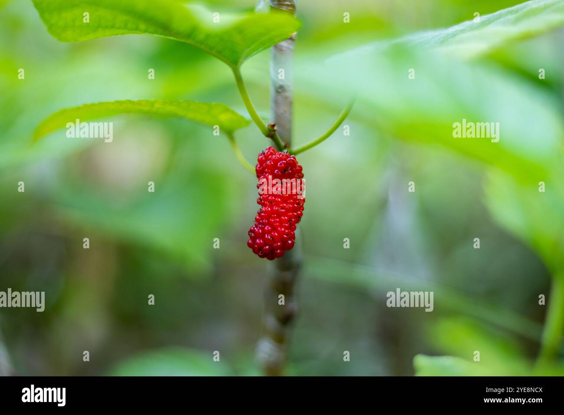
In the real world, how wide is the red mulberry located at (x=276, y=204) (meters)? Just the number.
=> 0.013
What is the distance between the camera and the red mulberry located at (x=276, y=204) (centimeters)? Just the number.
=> 21.7
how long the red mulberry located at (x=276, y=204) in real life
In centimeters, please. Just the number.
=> 3.0
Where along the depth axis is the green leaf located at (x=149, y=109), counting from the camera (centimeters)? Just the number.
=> 20.3
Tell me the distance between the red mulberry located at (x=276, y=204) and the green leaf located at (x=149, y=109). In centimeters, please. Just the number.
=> 4.4
